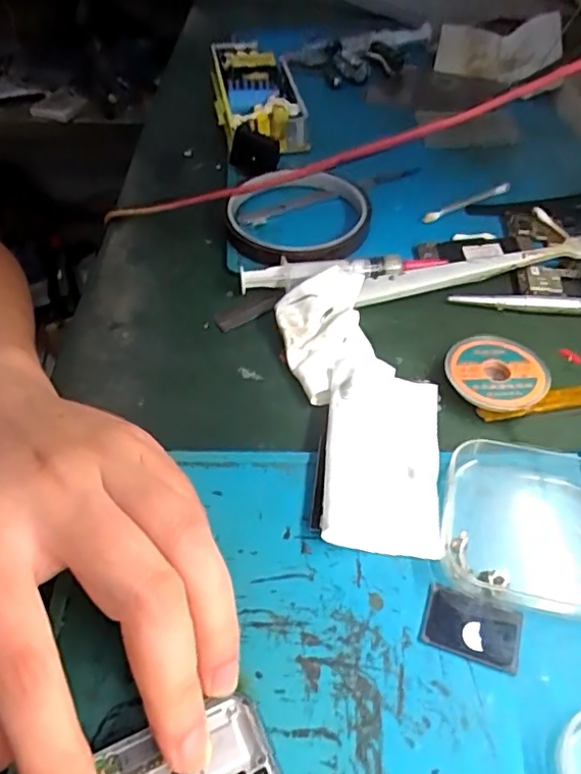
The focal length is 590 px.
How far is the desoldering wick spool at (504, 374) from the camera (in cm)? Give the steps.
Edges: (445, 374), (549, 374)
Real size ≈ 4.9 cm
Size in pixels = 549 - 445 = 104 px
Distance from the camera = focal length * real size / size in pixels = 590 * 4.9 / 104 = 27.8 cm
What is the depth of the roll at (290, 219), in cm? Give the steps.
Edges: (225, 225), (371, 213)
Real size ≈ 8.6 cm
Size in pixels = sqrt((371 - 225)^2 + (225 - 213)^2) = 146 px
Distance from the camera = focal length * real size / size in pixels = 590 * 8.6 / 146 = 34.8 cm
